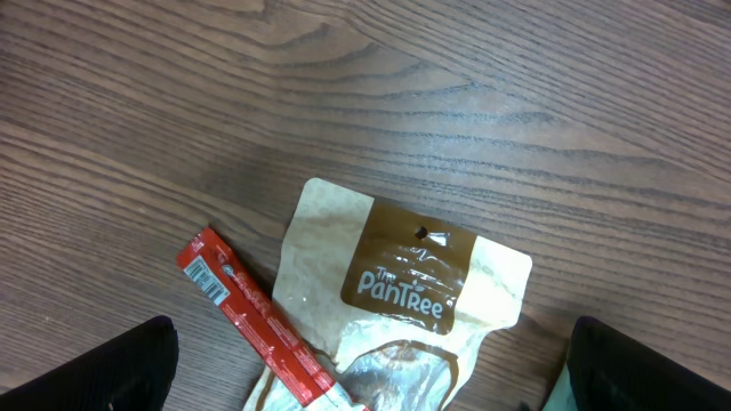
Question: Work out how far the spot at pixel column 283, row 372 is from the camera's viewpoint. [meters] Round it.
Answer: Around 0.23 meters.

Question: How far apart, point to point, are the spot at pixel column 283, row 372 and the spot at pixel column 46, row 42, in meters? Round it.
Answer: Around 0.24 meters.

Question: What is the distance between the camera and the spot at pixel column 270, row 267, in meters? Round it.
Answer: Around 0.24 meters.

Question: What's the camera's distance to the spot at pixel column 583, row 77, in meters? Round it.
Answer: Around 0.23 meters.

